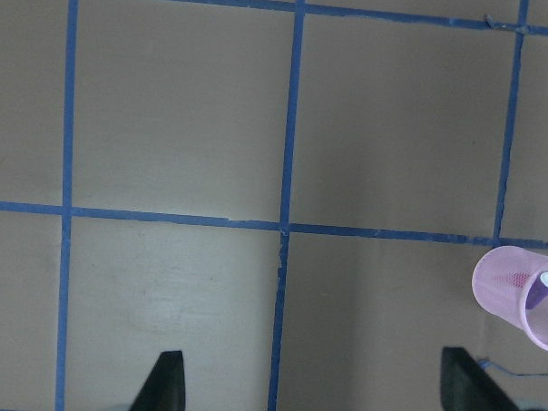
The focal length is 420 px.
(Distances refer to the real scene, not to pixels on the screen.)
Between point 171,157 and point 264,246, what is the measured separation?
0.14 m

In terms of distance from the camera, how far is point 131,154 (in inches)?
18.18

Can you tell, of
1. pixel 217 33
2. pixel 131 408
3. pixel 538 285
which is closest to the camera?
pixel 131 408

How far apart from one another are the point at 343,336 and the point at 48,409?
0.35 meters

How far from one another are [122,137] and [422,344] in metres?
0.41

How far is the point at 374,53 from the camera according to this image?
0.46 metres

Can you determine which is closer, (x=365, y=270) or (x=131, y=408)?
(x=131, y=408)

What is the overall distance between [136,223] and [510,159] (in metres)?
0.42

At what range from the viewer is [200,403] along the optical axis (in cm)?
48.4

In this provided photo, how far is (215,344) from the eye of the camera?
0.48 m

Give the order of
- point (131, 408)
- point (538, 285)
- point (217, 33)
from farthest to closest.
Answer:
point (217, 33), point (538, 285), point (131, 408)

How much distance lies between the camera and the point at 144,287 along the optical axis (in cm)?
47.3

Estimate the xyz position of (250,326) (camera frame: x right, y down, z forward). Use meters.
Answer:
(-0.026, 0.137, 0.479)

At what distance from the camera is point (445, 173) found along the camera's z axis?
1.543 ft

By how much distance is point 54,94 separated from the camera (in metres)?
0.46

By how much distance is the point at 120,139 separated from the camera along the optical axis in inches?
18.12

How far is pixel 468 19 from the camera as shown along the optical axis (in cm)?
45.9

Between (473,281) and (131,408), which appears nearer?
(131,408)

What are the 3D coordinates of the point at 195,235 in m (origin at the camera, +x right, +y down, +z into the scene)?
(-0.087, 0.033, 0.470)

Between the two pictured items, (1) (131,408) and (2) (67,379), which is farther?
(2) (67,379)

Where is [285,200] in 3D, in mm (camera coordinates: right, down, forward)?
(13, -5, 469)

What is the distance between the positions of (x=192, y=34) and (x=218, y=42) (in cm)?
2.8

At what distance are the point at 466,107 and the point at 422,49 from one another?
0.08 meters
